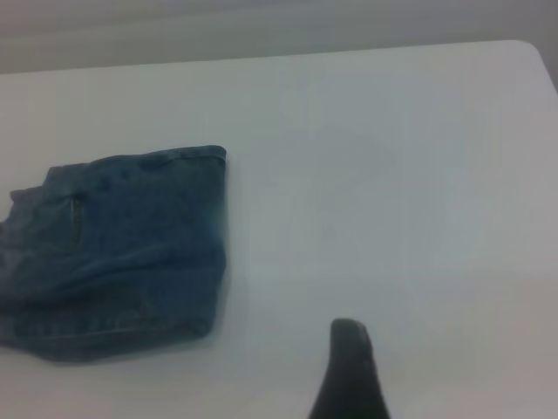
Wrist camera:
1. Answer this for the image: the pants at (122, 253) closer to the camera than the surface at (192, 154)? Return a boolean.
True
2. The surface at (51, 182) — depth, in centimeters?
It's about 58.0 centimeters away.
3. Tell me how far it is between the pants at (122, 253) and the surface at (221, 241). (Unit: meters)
Around 0.097 meters, point to point.
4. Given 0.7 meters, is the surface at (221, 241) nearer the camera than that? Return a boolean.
True
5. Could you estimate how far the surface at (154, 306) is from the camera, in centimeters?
It's about 47.7 centimeters away.
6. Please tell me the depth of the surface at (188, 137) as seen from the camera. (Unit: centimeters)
Around 63.2 centimeters.
